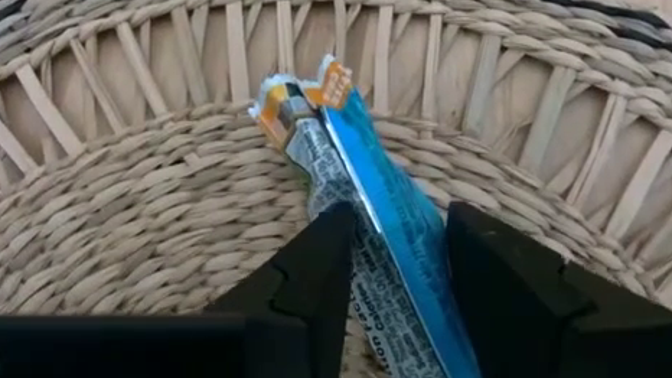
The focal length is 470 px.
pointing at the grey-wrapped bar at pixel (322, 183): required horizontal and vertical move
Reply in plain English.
Needs 1.9 centimeters to the left and 0.7 centimeters up to point at the grey-wrapped bar at pixel (322, 183).
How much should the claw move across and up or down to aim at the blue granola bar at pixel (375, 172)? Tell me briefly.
Shift it 0.6 centimeters to the left and 1.1 centimeters up.
